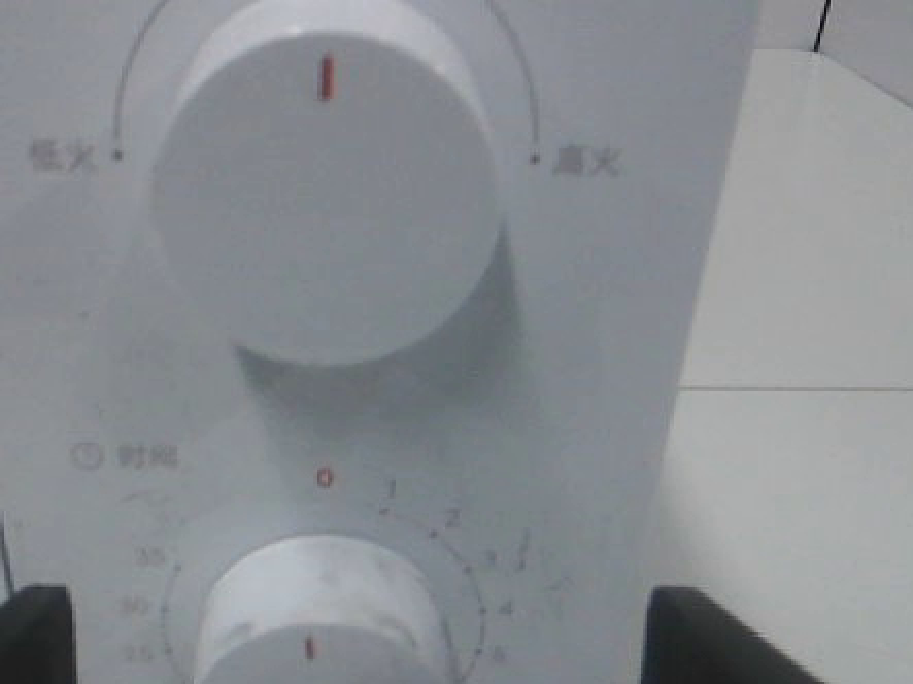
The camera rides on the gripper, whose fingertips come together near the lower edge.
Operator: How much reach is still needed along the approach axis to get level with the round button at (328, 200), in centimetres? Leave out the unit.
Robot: 0.5
